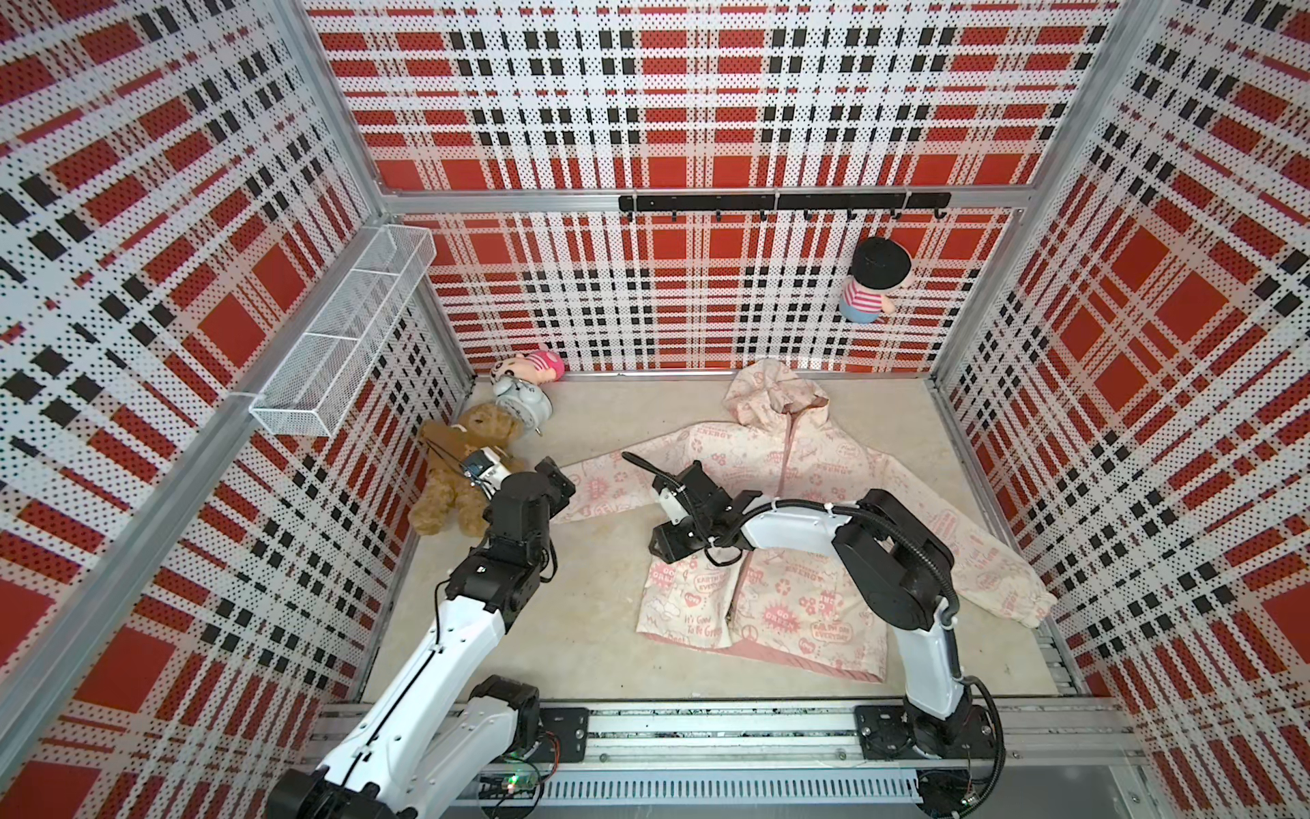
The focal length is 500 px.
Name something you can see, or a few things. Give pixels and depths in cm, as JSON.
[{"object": "white wire mesh basket", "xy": [303, 394], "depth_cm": 69.3}, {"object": "black-haired striped doll", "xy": [879, 264], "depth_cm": 94.2}, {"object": "pink plush doll", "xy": [538, 366], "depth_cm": 117.7}]
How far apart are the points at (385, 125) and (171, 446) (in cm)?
59.0
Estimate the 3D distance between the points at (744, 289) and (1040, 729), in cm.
93.5
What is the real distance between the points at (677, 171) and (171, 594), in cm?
91.3
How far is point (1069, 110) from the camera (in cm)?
81.6
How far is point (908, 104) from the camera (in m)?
0.810
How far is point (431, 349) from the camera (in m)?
1.135
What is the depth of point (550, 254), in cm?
102.8
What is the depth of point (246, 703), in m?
0.643
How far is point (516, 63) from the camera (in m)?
0.763
